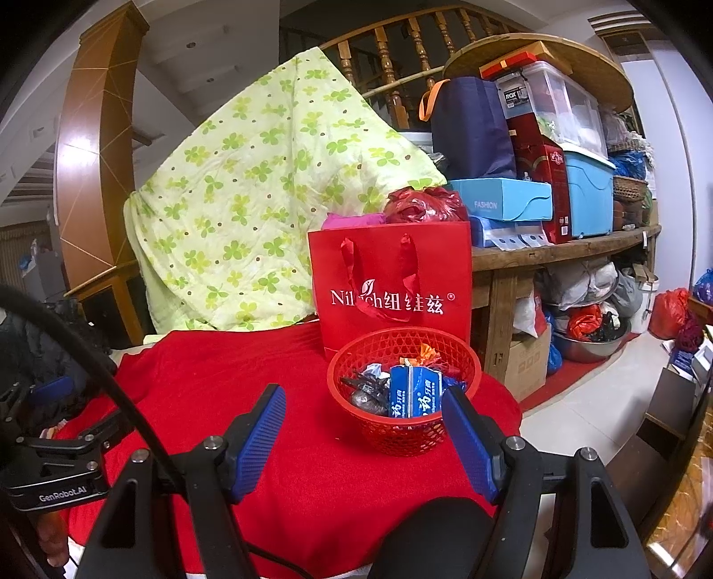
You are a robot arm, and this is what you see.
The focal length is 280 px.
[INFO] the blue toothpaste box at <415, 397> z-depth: 0.364 meters.
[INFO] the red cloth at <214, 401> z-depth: 0.617 meters.
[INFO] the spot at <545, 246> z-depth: 0.646 meters.
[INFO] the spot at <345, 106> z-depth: 0.916 meters.
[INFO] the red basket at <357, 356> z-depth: 0.506 meters.
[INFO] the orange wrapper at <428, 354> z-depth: 0.475 meters.
